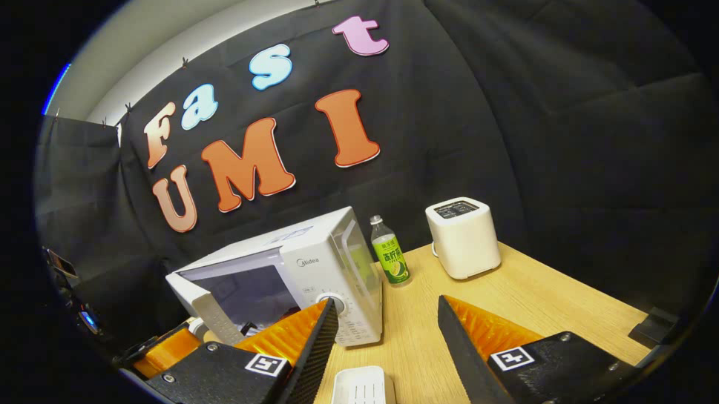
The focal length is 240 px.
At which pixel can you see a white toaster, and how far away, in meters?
(461,236), 0.437 meters

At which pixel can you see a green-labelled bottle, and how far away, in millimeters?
[389, 260], 553 millimeters

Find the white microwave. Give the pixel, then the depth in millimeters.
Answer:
(304, 271), 321 millimeters

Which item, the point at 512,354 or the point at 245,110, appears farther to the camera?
the point at 245,110

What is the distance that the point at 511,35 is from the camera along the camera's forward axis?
0.49 m

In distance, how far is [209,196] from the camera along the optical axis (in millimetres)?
873

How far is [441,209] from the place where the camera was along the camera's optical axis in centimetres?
56.9

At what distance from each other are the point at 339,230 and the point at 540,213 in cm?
74.7

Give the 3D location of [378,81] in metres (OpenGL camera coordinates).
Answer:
(0.061, 0.518, -0.802)

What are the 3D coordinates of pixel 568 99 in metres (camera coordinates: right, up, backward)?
(0.595, 0.336, -0.422)

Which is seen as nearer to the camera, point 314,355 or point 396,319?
point 314,355

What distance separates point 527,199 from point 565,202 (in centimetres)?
18.2

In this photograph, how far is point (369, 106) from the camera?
2.667 ft

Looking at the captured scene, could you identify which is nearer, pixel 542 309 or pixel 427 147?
pixel 542 309

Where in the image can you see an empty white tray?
(363, 402)

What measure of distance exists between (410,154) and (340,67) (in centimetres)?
49.8

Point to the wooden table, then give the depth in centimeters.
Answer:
(542,308), 25.9 centimeters

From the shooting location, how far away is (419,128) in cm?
79.6

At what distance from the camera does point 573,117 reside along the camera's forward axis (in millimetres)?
436

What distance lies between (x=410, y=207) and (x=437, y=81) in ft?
1.83

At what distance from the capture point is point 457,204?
0.57 m

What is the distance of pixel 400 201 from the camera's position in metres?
0.83
